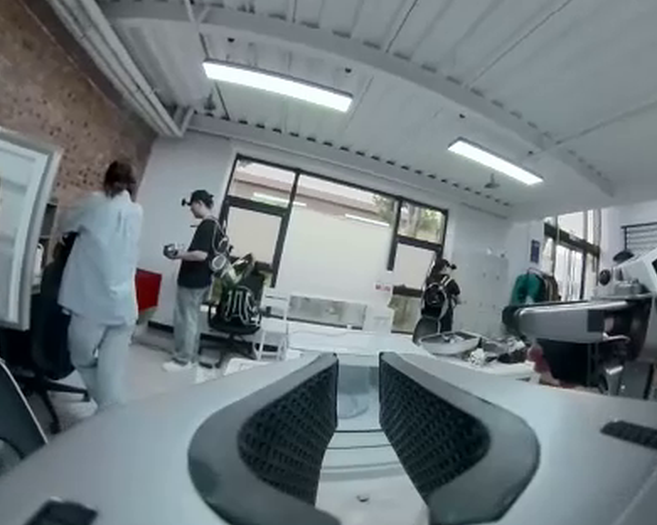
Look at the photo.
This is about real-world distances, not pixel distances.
how far between point (420, 64) and point (155, 249)
Tell me briefly. Best guess: 372 centimetres.
distance from camera to point (518, 120)? Tell me briefly. 175 centimetres or so.
At what distance from the camera does point (506, 44) appear? Tell me briefly. Point (506, 44) sits about 109 centimetres away.
closer one? point (233, 174) / point (140, 342)
Tell me briefly. The closer one is point (140, 342).
Please determine how far apart point (140, 342) and point (460, 164) are. Tell me briefly. It's about 454 centimetres.
In terms of distance from the camera, by what margin does point (155, 249) exceed point (420, 64)? Tell me briefly. The gap is 162 centimetres.
